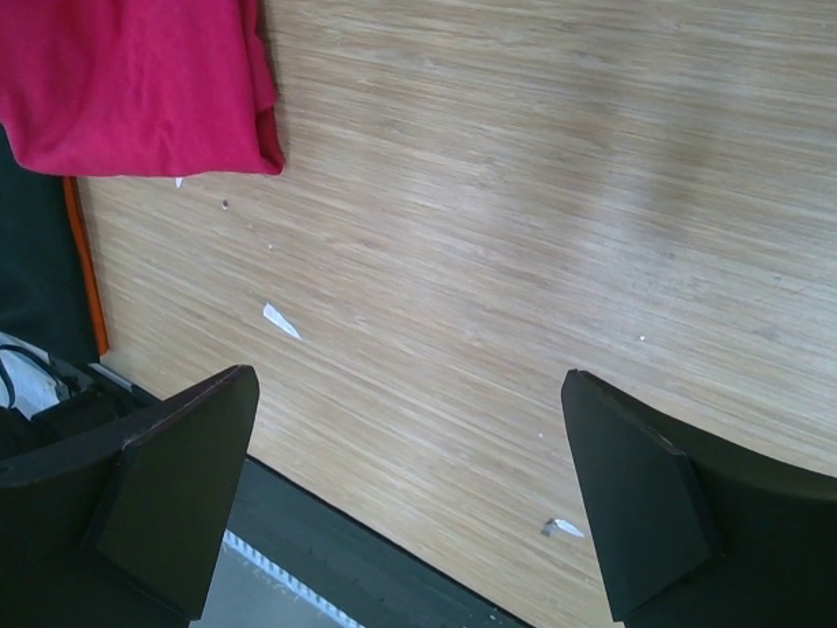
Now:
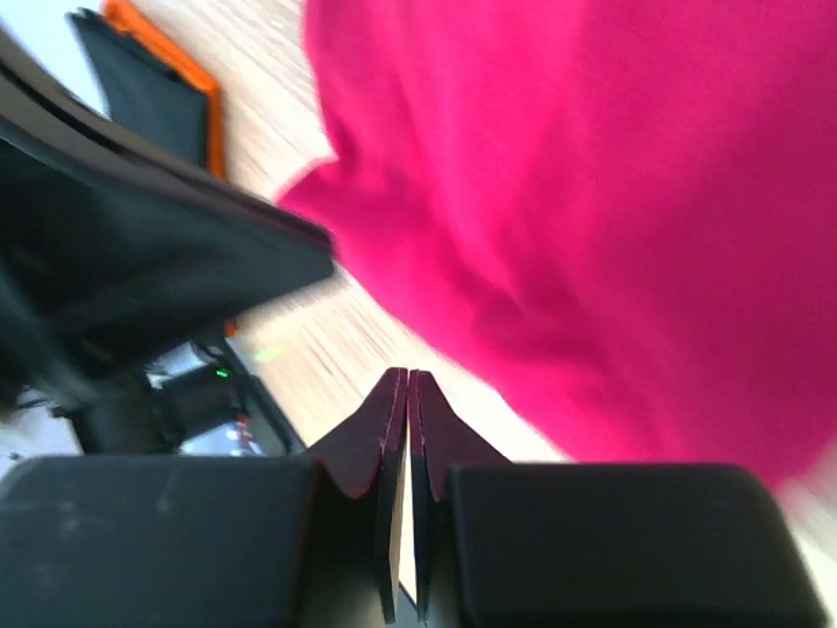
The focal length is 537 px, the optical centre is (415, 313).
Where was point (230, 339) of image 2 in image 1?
[100, 364]
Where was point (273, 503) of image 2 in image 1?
on the gripper
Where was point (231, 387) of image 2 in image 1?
[112, 404]
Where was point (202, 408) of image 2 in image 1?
[84, 428]
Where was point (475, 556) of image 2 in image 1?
on the gripper
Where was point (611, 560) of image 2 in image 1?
on the gripper
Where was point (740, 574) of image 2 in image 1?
on the gripper
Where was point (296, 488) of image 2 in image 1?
on the gripper
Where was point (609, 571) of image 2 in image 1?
on the gripper
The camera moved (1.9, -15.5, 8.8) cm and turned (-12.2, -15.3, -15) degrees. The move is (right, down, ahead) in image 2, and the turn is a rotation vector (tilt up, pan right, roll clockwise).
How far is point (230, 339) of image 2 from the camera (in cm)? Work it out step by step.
Same point in image 1: (100, 364)
Lens distortion: small
Without the rotation = (100, 364) rotated by (12.2, 15.3, 15) degrees = (278, 192)
Parallax in y = 192 − 339 = -147 px
Pixels from centre = 192 − 313 = -121 px
Depth = (focal length × move down − pixels from centre × move ahead) / parallax = (537 × (-15.5) − (-121) × 8.8) / (-147) = (-8323.5 − (-1064.8)) / (-147) = -7258.7 / (-147) = 49.4 cm
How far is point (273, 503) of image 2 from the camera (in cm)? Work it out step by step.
Same point in image 1: it moves with the camera, so can't triangulate
Depth by eye ≈ 3.3 cm
